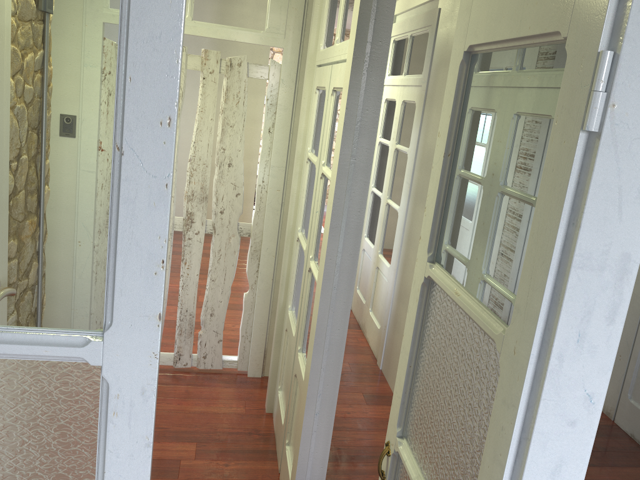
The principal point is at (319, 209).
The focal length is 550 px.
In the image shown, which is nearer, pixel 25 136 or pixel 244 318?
pixel 25 136

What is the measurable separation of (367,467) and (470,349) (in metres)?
2.31

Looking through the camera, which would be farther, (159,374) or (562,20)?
(159,374)

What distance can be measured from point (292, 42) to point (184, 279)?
165 centimetres

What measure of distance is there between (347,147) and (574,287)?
47.4 inches

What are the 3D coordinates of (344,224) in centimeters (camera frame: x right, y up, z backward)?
(9, -5, -194)

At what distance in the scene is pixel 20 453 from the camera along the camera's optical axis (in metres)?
0.71

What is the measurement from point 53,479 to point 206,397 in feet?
9.48

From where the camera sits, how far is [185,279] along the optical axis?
11.9 ft

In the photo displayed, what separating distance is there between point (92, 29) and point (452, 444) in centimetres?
92

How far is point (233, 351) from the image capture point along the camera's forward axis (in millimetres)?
4110

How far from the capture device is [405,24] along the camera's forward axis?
430 centimetres

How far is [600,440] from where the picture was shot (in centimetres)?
356

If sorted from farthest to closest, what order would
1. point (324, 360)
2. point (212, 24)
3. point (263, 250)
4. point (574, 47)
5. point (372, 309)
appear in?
point (372, 309)
point (263, 250)
point (212, 24)
point (324, 360)
point (574, 47)

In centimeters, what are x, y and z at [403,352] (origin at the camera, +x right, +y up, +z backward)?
(20, -34, -131)

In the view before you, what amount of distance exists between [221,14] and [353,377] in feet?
15.1

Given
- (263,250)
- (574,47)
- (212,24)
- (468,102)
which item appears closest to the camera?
(574,47)

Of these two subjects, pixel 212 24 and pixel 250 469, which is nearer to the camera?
pixel 250 469

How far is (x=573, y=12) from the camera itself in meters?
0.76

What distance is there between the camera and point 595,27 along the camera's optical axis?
713 mm

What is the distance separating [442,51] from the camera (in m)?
3.51

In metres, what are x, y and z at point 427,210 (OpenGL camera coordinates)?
(0.24, 0.00, -1.24)

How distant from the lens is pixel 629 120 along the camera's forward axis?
70cm
